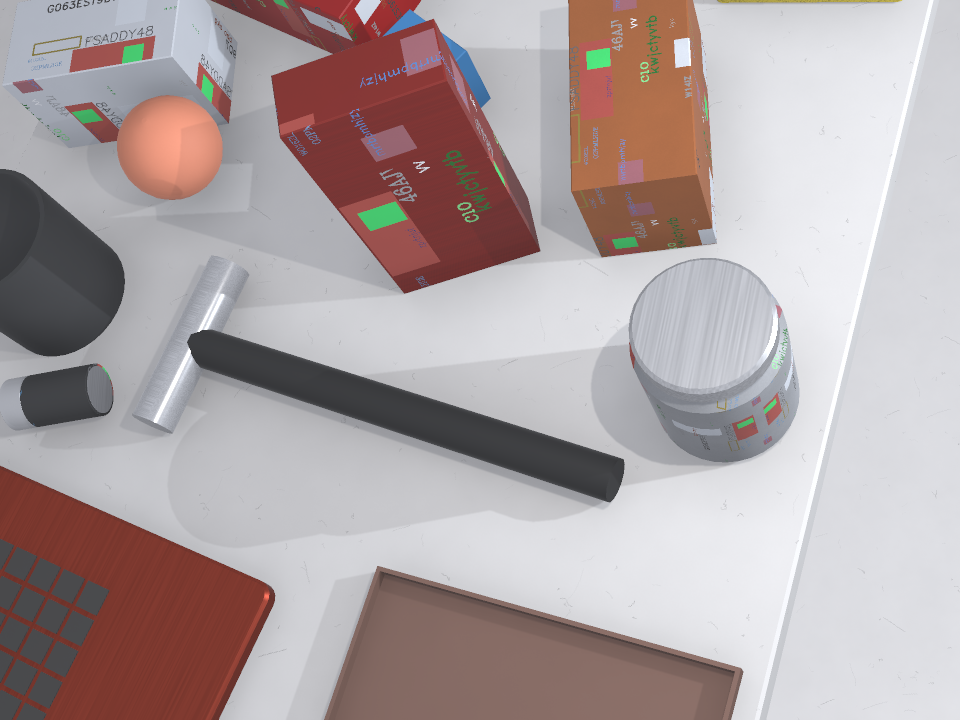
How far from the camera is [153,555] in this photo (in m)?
0.785

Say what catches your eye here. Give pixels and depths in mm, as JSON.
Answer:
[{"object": "ball", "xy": [169, 147], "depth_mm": 838}]

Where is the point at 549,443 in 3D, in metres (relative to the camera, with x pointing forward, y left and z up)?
(0.728, -0.038, -0.045)

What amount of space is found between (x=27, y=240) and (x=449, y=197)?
12.83 inches

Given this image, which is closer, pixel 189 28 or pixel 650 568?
pixel 650 568

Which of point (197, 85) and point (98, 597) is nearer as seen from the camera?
point (98, 597)

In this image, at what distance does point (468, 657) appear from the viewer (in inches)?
28.24

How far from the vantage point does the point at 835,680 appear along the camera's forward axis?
1477mm

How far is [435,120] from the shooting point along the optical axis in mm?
666

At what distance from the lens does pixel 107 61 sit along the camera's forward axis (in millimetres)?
851

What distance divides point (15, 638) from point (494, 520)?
293mm

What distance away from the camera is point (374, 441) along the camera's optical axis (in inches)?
30.93

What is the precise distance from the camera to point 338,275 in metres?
0.836

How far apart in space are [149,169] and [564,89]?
264 millimetres

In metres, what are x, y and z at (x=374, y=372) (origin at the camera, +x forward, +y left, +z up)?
(0.803, 0.063, -0.007)

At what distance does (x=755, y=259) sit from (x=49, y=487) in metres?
0.445

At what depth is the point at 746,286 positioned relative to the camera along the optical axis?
0.644 m

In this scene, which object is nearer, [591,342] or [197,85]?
[591,342]
